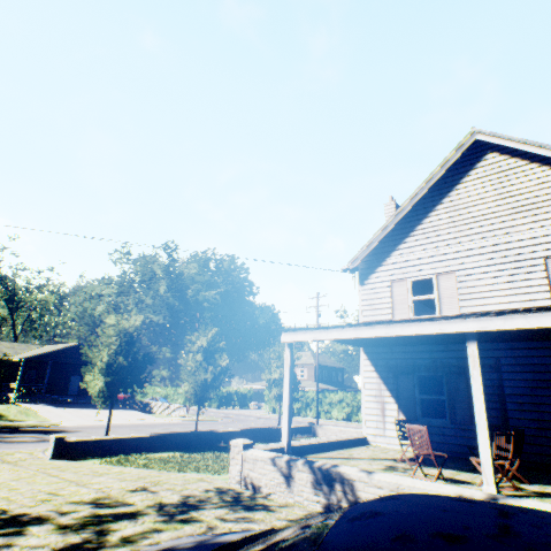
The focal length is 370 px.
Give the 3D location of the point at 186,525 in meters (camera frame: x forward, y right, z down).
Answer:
(6.29, -1.50, 4.20)

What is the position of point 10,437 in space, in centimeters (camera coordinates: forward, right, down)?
(2069, -1483, 907)

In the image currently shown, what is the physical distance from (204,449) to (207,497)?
531 inches

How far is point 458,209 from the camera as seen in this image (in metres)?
13.8

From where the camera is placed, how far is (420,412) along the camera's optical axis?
1291 centimetres

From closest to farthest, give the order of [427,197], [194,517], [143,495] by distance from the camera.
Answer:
[194,517] → [143,495] → [427,197]

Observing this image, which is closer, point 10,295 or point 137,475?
point 137,475

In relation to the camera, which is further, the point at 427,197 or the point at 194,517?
the point at 427,197

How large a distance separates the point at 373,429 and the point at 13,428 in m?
24.2

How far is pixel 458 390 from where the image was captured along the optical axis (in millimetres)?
12265

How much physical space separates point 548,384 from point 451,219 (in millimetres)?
6215

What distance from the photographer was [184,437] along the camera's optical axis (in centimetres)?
2032

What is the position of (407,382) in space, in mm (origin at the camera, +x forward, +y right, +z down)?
(13354, 4740, 3823)

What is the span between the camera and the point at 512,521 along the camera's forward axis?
193 cm

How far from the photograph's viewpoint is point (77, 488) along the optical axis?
8.43 metres

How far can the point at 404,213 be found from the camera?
1469 cm

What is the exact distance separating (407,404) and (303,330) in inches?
216

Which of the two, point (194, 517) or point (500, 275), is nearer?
point (194, 517)

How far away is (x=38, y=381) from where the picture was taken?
42.4m

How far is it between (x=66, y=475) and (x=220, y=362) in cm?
1394

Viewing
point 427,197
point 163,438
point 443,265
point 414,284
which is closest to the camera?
point 443,265

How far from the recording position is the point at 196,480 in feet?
30.5

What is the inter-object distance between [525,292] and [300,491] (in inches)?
365
